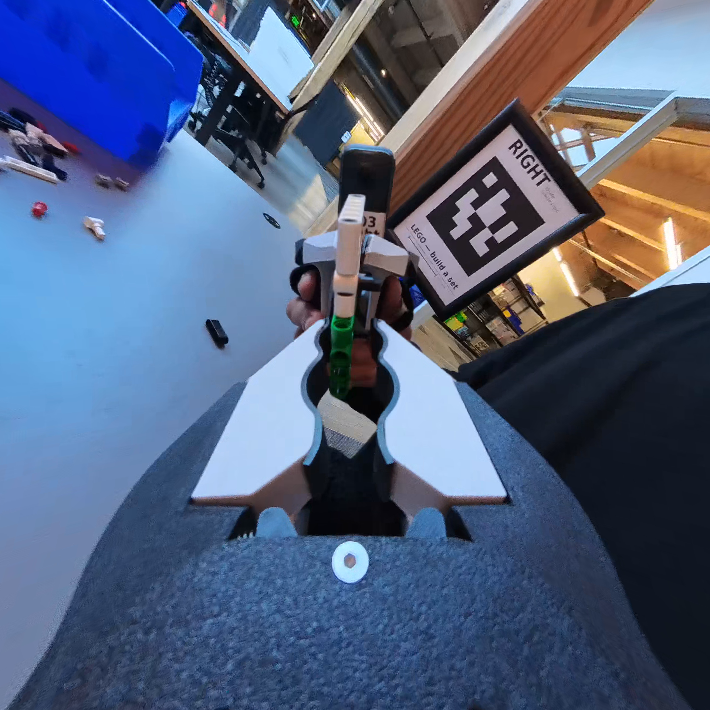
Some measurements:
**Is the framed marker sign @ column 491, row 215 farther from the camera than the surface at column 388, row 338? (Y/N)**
Y.

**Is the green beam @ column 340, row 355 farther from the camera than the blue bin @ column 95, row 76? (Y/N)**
N.

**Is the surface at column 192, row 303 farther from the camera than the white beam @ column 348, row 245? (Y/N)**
Y.

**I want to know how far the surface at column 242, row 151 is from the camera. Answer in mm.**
2950 mm or so.

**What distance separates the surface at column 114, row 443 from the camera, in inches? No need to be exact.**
I'd say 6 in.

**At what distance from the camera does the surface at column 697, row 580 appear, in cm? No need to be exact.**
Depth: 16 cm.

